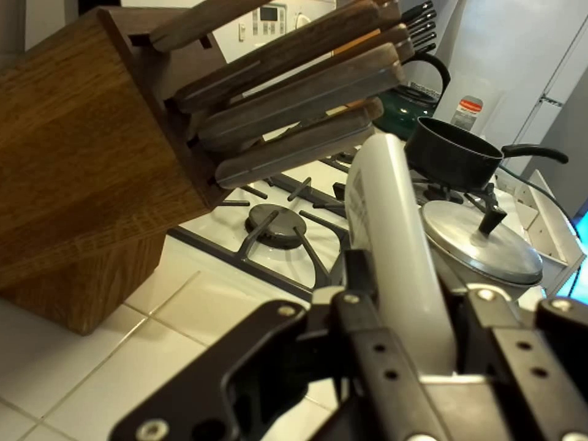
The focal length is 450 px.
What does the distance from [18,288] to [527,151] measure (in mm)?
909

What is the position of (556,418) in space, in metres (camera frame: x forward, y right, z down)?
(0.073, 0.044, 0.033)

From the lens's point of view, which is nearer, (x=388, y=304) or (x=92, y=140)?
(x=388, y=304)

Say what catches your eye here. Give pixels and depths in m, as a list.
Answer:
- white bottle (392, 226): 0.157 m
- lidded pot (481, 245): 0.504 m
- wooden knife block (58, 166): 0.275 m
- black saucepan (457, 152): 0.820 m
- stove burner (275, 225): 0.585 m

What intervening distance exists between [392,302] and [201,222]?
0.454 m

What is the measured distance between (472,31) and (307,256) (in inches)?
55.34

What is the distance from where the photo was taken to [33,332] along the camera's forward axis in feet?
1.109

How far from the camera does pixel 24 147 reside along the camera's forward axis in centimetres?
27.5

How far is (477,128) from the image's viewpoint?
1.009m

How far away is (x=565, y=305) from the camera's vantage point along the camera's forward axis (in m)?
0.119

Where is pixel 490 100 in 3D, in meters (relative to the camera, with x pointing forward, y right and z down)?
(0.980, 0.435, -0.267)

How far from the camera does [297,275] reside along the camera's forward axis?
52.9cm

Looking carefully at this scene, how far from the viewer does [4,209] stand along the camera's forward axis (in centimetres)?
30.1

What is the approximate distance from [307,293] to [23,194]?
0.284 metres

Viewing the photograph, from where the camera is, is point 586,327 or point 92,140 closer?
point 586,327

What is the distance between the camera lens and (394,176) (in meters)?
0.170

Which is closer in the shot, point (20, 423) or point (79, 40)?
point (79, 40)

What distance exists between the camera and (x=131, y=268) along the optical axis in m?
0.369
